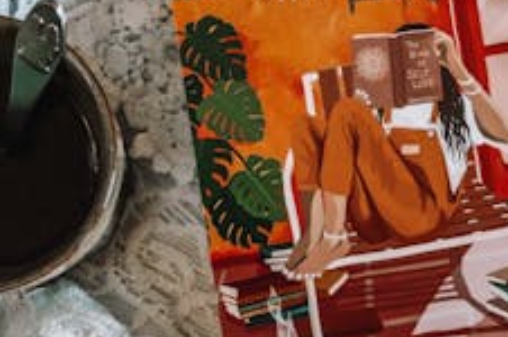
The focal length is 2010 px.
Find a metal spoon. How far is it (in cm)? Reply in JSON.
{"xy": [32, 66], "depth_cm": 50.8}
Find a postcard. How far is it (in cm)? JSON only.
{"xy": [385, 156], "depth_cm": 54.7}
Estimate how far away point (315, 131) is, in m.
0.547
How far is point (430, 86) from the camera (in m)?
0.546
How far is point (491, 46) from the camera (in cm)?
54.6
